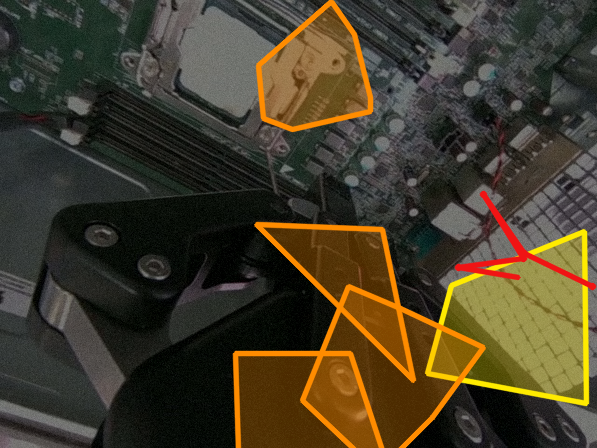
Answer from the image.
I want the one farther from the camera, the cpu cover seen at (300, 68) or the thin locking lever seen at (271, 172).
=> the thin locking lever
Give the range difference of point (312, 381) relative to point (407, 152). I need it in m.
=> -0.155 m
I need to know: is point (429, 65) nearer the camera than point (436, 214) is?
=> yes
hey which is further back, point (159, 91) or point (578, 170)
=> point (159, 91)
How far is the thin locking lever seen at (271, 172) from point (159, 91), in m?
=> 0.077 m
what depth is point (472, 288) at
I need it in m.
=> 0.195 m
